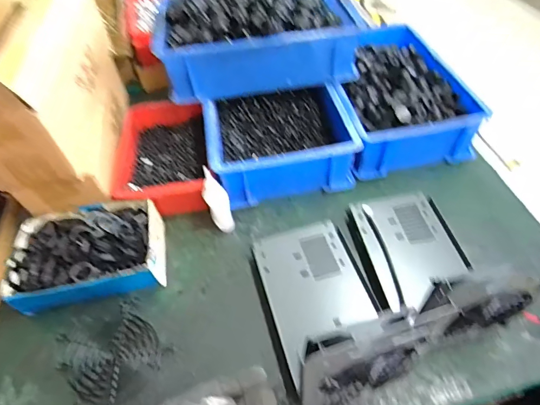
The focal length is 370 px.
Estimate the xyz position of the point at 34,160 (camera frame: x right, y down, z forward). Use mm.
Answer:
(-256, -46, 418)

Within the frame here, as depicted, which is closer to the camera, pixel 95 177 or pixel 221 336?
pixel 221 336

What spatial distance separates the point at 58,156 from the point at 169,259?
0.565 feet

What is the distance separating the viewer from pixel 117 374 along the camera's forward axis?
0.390 m

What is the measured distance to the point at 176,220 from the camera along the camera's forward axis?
20.42 inches

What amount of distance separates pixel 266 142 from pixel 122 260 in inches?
10.59

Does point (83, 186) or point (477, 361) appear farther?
point (83, 186)

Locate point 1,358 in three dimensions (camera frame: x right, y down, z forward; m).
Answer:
(-0.290, 0.169, 0.415)

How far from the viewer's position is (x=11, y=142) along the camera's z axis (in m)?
0.395

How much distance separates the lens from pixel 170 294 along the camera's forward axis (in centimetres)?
44.7

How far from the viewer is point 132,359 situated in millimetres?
399

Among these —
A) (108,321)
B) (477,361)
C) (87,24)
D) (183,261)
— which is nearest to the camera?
(477,361)

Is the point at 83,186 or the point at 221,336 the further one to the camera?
the point at 83,186

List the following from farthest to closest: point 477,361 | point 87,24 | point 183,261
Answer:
point 87,24, point 183,261, point 477,361

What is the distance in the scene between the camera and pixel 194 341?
0.411 m

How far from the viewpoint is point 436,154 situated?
1.832ft

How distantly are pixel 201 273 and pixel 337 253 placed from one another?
0.561 feet

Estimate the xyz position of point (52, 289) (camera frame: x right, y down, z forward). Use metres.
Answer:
(-0.232, 0.094, 0.408)

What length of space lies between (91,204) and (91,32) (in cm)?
26.1

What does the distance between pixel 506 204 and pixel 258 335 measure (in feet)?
1.265

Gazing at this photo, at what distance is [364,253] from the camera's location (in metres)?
0.456

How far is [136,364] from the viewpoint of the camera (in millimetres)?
395

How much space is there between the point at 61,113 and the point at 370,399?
17.69 inches
